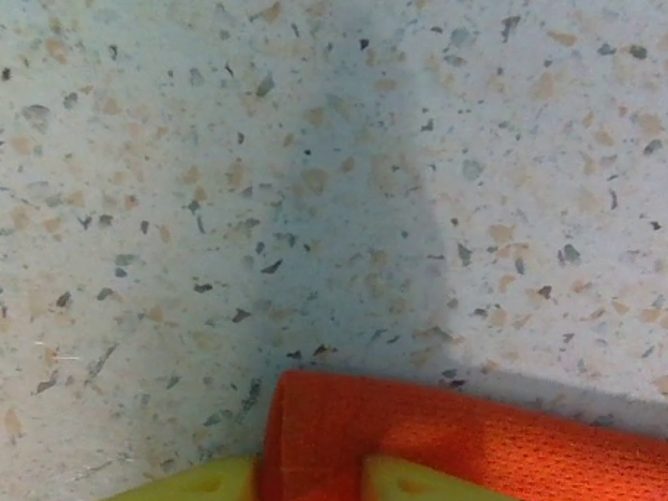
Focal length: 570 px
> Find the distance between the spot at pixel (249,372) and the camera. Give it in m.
0.088
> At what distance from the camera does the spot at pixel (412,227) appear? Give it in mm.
88
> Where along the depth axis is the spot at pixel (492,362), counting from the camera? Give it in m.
0.092
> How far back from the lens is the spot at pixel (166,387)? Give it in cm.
8.7
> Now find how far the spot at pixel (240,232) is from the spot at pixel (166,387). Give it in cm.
2.7
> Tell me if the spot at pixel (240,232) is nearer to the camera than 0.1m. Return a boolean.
true
